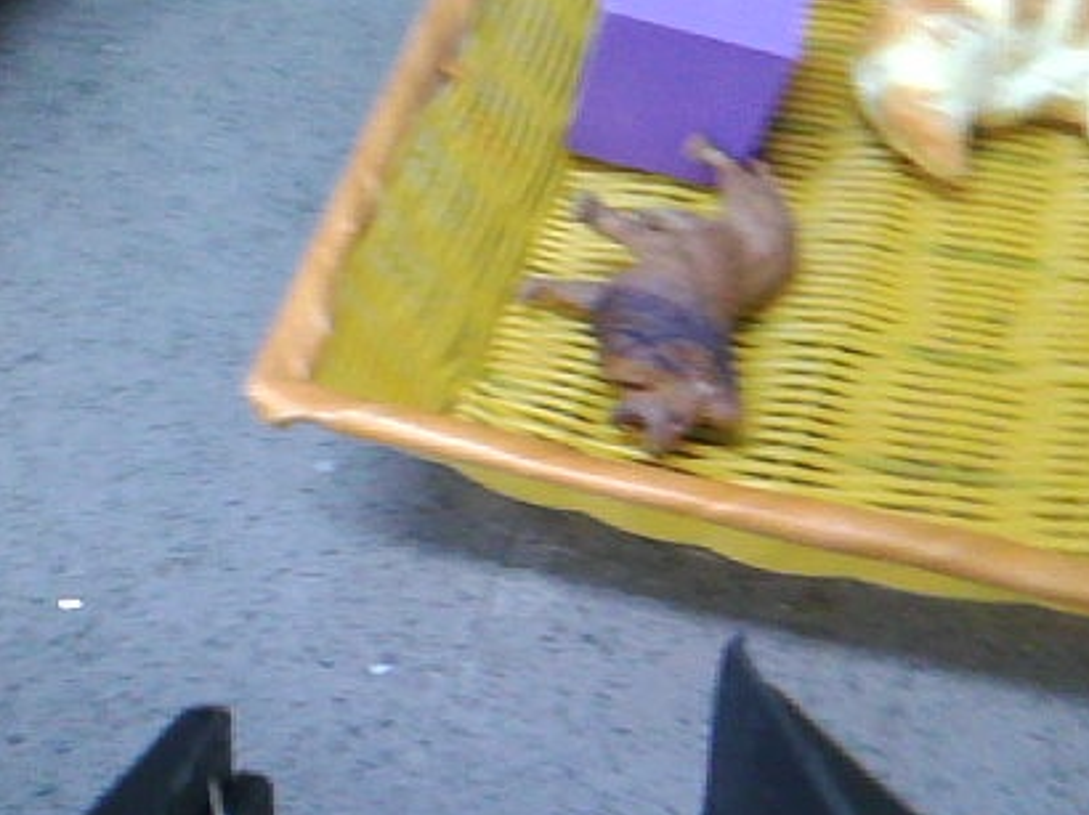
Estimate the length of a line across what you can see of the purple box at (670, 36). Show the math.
Physical size ≈ 5.8 cm
Edge pixels: (597, 19), (791, 65)
Apparent size = √((791 − 597)² + (65 − 19)²) = 199 px
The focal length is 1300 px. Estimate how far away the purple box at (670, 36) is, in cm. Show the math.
Depth = focal length × physical size / apparent size = 1300 × 5.8 / 199 = 37.9 cm
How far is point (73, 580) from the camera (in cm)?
36.4
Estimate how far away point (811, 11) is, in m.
0.482
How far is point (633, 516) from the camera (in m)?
0.308
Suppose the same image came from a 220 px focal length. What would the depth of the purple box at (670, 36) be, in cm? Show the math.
Depth = focal length × physical size / apparent size = 220 × 5.8 / 199 = 6.4 cm
